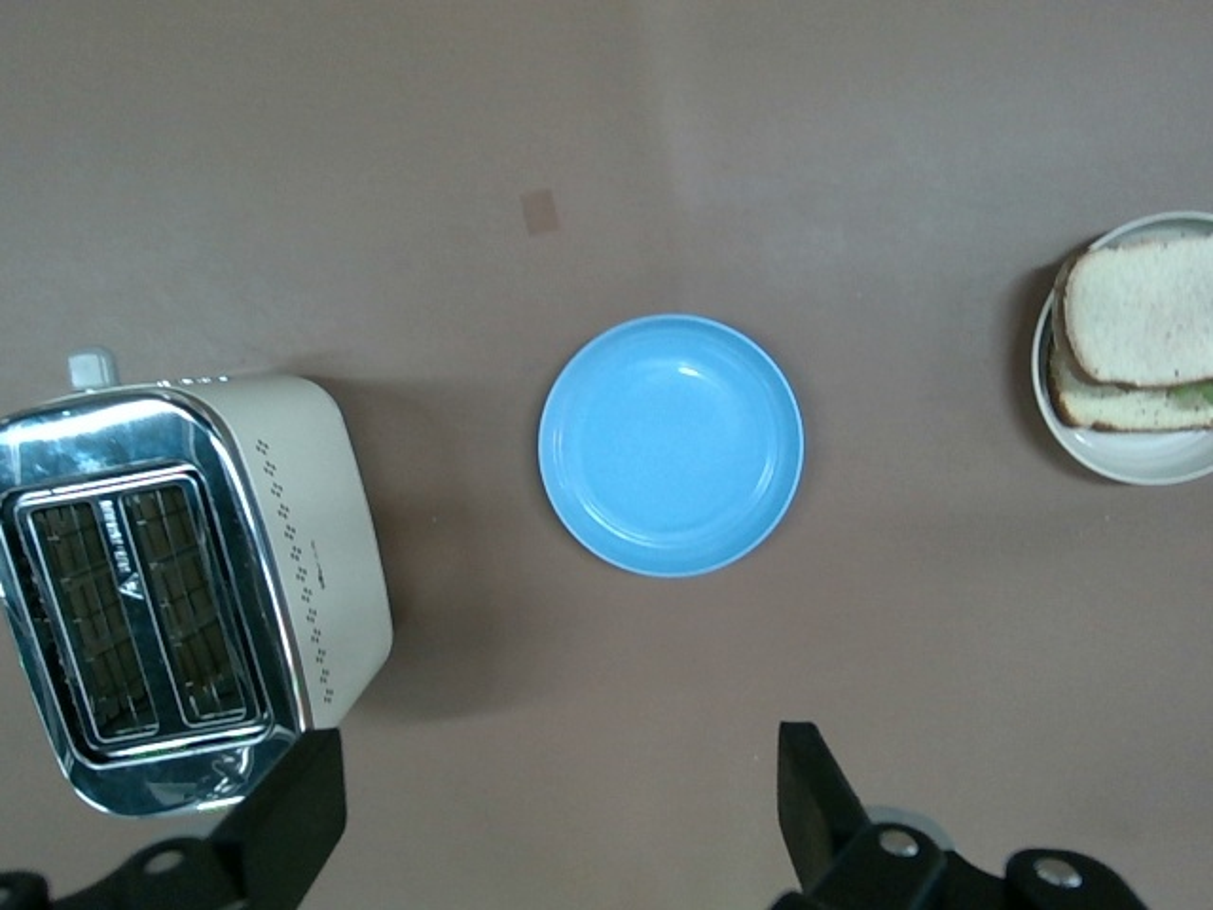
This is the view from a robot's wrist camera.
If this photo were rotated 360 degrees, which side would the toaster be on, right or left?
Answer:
Left
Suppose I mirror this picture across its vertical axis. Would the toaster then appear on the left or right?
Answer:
Right
